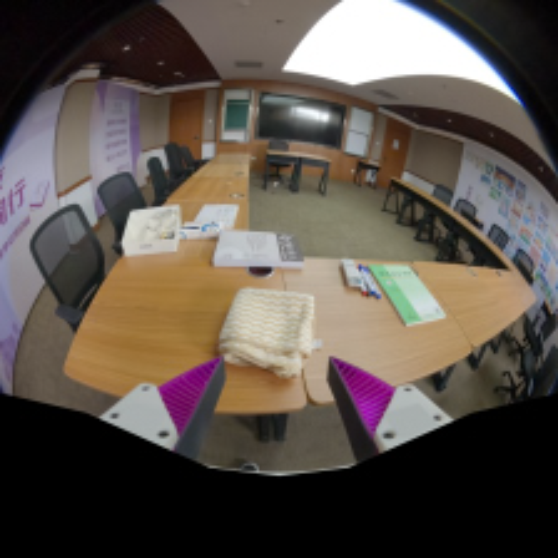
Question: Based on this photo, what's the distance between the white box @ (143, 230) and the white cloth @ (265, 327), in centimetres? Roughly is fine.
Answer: 61 cm.

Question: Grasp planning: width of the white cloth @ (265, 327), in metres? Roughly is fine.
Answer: 0.18 m.

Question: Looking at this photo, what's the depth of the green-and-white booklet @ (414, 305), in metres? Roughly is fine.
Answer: 0.60 m.

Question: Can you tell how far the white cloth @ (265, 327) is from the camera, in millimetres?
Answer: 432 mm.

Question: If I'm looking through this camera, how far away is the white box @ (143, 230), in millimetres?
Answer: 682 mm.

